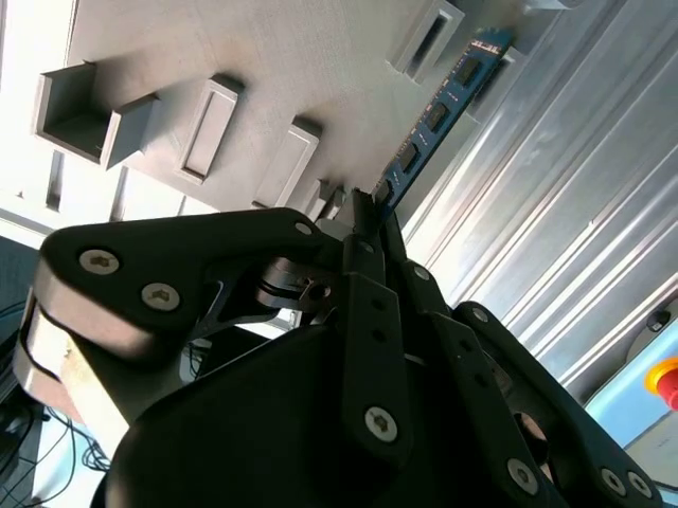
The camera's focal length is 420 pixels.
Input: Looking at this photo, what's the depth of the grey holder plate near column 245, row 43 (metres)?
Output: Around 0.211 m.
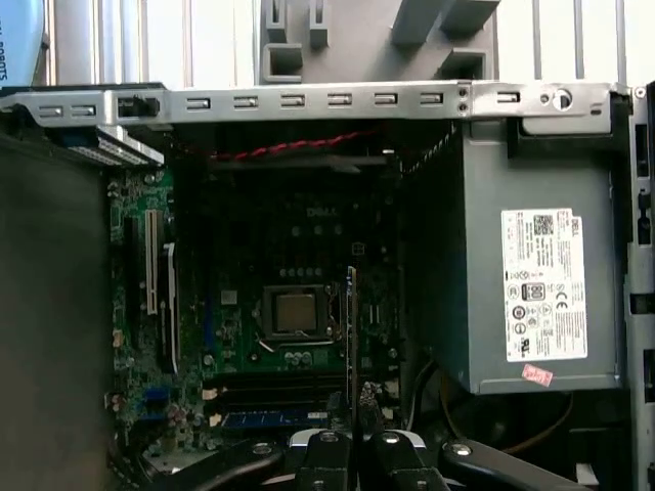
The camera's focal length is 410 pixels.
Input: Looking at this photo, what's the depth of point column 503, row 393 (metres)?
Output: Around 0.207 m.
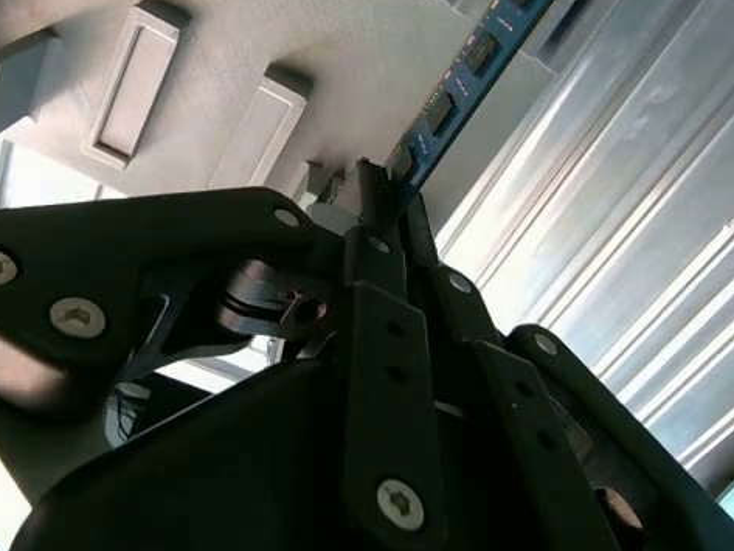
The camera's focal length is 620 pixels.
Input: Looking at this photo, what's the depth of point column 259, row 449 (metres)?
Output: Around 0.074 m.
